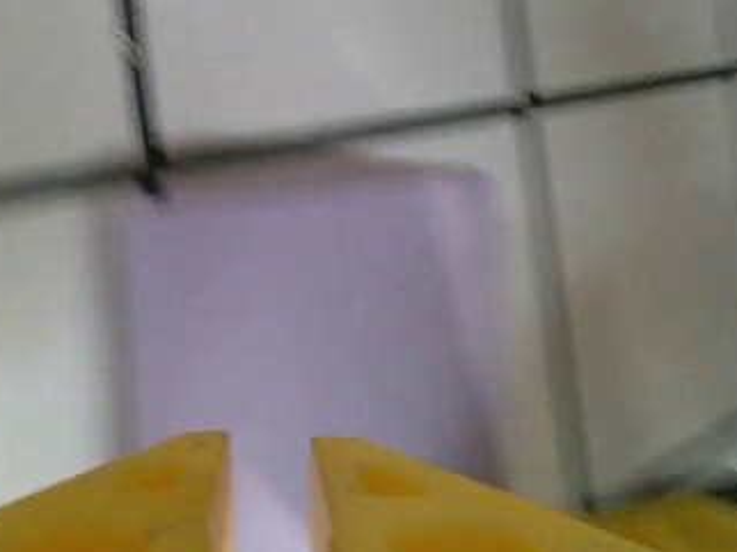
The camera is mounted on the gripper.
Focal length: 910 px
> Determine the axial distance between the fingertips and the lavender paper at pixel (305, 282). (in inches) A rough figure will do.
3 inches
